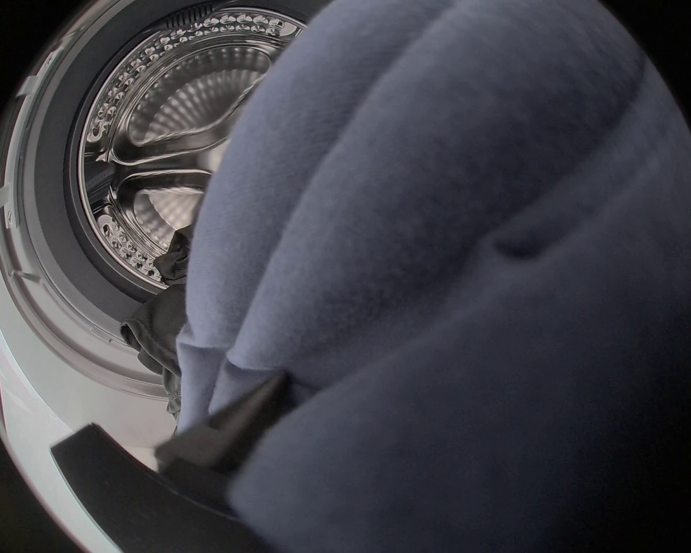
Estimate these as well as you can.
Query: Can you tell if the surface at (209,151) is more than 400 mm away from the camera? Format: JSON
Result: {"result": false}
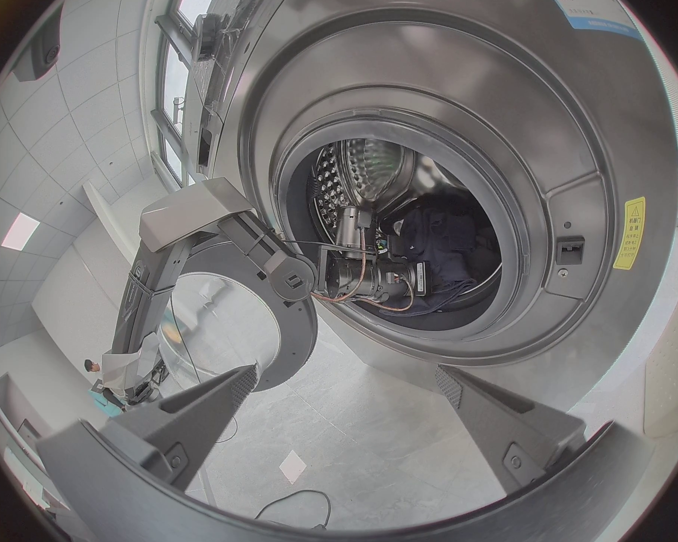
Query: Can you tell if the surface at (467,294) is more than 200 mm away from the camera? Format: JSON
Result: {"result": true}
